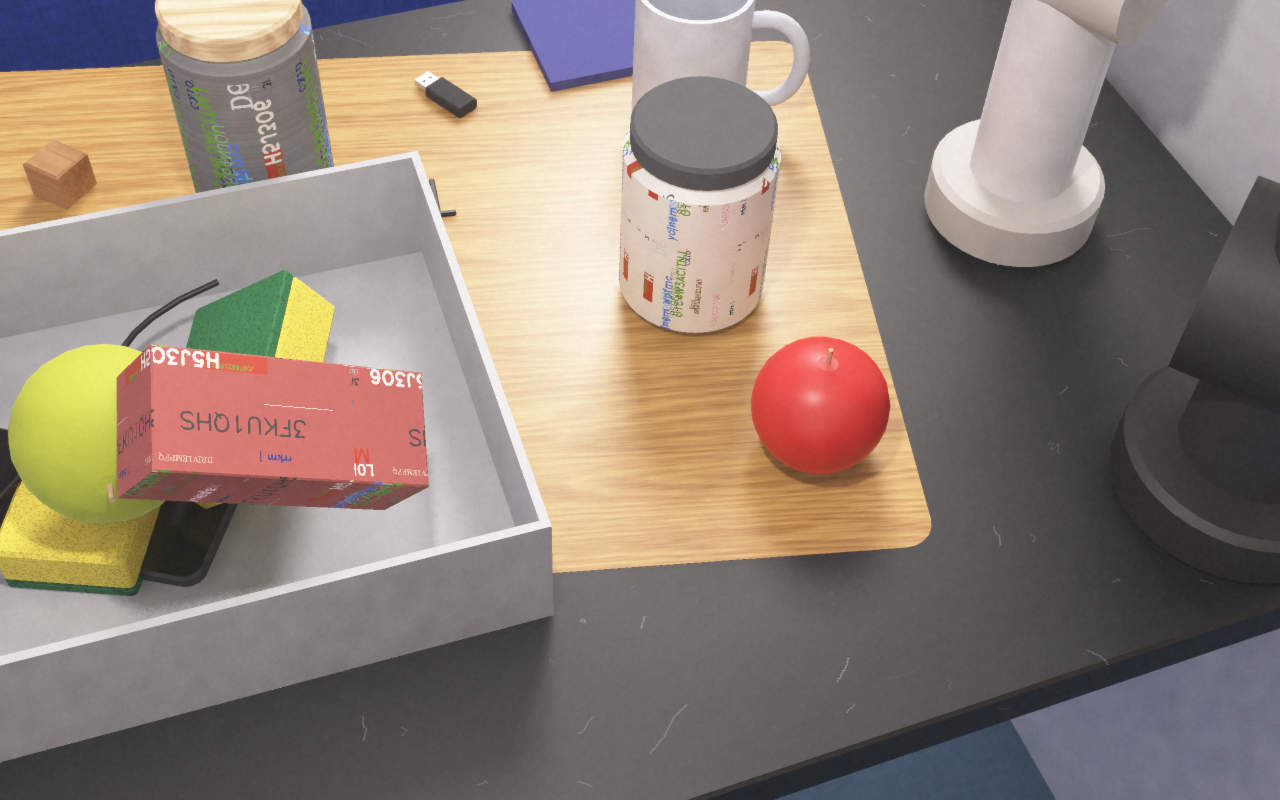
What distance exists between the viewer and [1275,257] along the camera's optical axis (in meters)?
0.666

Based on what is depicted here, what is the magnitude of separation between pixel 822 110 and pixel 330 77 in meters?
0.318

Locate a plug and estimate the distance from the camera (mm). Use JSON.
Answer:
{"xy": [446, 94], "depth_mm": 969}

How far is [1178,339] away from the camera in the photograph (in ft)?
2.847

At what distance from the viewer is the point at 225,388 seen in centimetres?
64.2

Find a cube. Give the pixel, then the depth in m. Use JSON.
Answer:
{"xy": [60, 173], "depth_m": 0.886}

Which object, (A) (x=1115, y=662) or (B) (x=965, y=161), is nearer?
(A) (x=1115, y=662)

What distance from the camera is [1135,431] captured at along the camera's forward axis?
779mm

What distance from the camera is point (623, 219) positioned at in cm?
82.6

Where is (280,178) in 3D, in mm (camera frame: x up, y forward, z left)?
(118, 818, 192)

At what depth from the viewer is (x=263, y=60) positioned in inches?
30.82

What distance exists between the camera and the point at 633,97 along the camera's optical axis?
949 mm

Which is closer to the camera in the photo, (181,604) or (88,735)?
(88,735)

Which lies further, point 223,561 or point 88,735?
point 223,561

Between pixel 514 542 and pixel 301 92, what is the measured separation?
289mm

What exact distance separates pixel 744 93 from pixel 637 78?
5.68 inches

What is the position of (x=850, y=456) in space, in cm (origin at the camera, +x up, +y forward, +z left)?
(-2.8, 76.5, -10.5)

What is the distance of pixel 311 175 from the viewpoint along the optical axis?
0.820 meters

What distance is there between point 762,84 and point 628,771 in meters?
0.493
